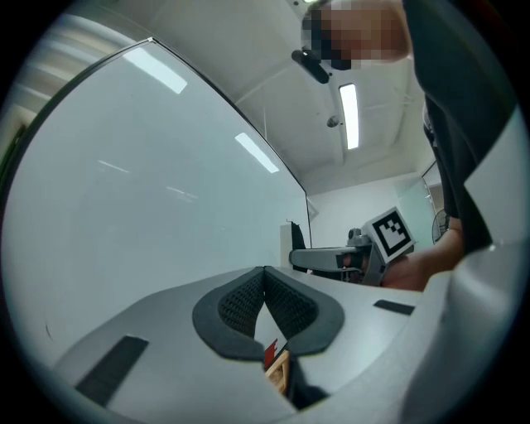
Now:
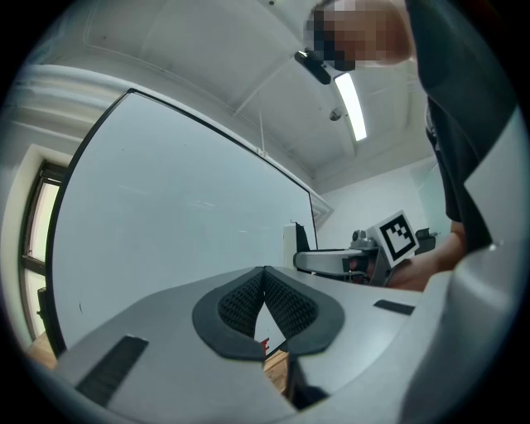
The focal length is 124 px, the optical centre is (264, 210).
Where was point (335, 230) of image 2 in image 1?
[320, 231]
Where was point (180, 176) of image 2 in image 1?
[197, 145]
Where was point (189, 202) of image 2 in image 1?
[206, 179]
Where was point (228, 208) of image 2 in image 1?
[245, 194]
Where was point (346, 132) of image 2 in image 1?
[339, 140]
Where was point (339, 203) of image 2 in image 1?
[324, 206]
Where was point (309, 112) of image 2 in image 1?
[306, 115]
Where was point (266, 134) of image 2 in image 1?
[261, 131]
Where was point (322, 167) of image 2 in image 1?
[310, 171]
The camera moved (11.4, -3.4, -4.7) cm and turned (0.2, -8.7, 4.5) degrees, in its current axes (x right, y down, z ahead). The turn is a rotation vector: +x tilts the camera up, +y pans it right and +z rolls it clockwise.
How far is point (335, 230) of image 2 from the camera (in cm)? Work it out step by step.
In image 1: (320, 231)
Lens distortion: too large to triangulate
Depth by eye: about 260.3 cm
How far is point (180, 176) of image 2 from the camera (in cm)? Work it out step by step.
In image 1: (197, 145)
Lens distortion: too large to triangulate
Depth by eye: about 29.6 cm
